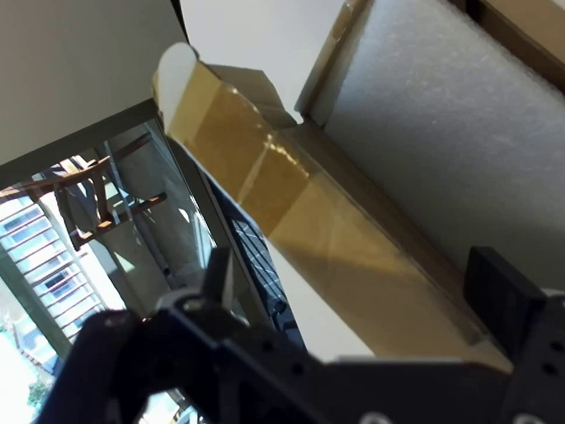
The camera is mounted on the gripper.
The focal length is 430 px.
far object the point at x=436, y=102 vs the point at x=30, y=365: the point at x=30, y=365
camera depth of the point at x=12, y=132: 1.3 m
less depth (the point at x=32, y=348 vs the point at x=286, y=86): the point at x=286, y=86
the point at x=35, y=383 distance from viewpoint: 3.6 m
